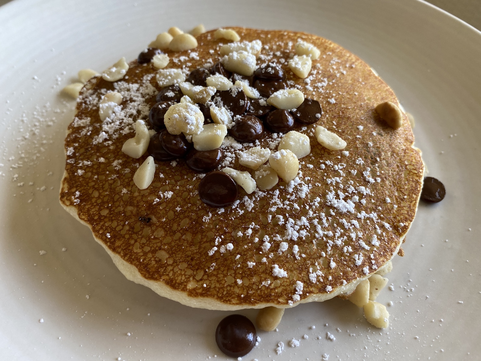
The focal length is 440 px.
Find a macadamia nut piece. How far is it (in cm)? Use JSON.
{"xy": [329, 139], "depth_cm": 14.3}
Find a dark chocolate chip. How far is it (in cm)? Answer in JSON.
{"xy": [218, 189], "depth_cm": 13.0}
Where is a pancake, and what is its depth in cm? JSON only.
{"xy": [259, 223], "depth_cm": 13.2}
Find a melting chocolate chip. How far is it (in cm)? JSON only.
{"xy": [235, 335], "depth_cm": 13.4}
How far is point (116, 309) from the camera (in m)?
0.144
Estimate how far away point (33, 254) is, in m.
0.153
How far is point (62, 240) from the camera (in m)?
0.158
